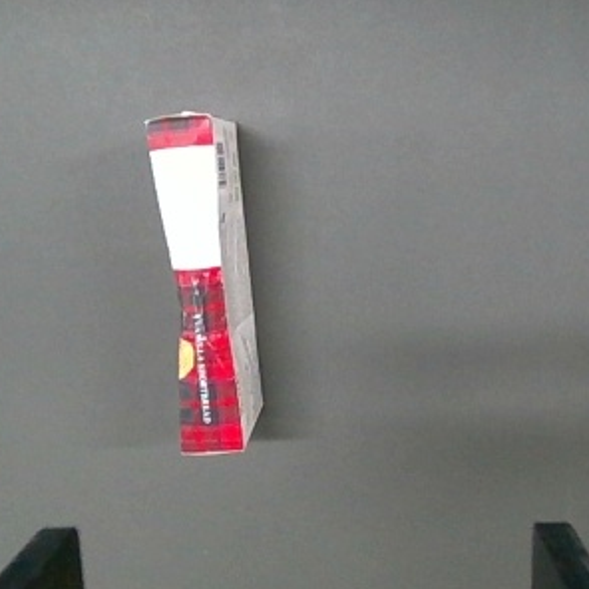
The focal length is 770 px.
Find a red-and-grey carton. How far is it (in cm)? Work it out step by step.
Pixel: (203, 287)
Edges: (188, 112), (226, 452)
Apparent size = √((226 − 188)² + (452 − 112)²) = 342 px
Actual size ≈ 21.7 cm
Distance from the camera = focal length × actual size ÷ apparent size = 770 × 21.7 ÷ 342 = 48.9 cm
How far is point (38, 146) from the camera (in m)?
0.518
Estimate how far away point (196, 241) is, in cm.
45.1
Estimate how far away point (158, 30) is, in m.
0.506
